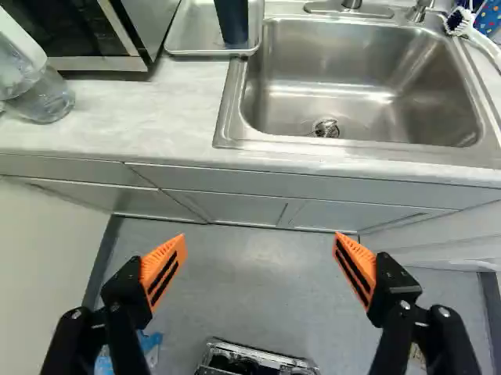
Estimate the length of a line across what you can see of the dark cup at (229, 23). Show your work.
Physical span ≈ 6.8 cm
Edges: (219, 24), (247, 23)
Apparent span = √((247 - 219)² + (24 - 23)²) = 28 px
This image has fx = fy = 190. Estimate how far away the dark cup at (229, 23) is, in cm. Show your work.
Depth = focal length × physical span / apparent span = 190 × 6.8 / 28 = 46.1 cm
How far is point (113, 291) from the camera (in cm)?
10.6
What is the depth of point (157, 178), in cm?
48.0
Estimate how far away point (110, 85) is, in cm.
44.3
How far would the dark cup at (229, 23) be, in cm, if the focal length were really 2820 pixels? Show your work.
Depth = focal length × physical span / apparent span = 2820 × 6.8 / 28 = 684.9 cm
